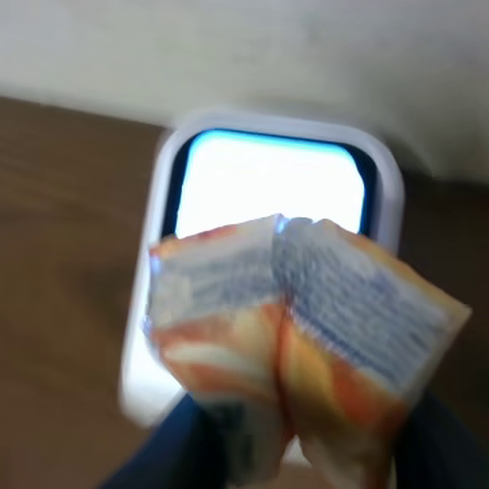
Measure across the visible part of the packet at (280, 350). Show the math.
True size ≈ 4.6 cm
Opposite edges: (153, 346), (438, 357)
Apparent size = √((438 − 153)² + (357 − 346)²) = 285 px
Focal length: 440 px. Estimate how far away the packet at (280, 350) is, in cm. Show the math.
Distance = focal length × true size / apparent size = 440 × 4.6 / 285 = 7.1 cm
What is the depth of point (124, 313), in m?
0.222
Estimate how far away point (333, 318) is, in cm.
7.1
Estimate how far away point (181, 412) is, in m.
0.074
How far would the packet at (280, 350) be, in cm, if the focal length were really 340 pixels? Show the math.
Distance = focal length × true size / apparent size = 340 × 4.6 / 285 = 5.5 cm
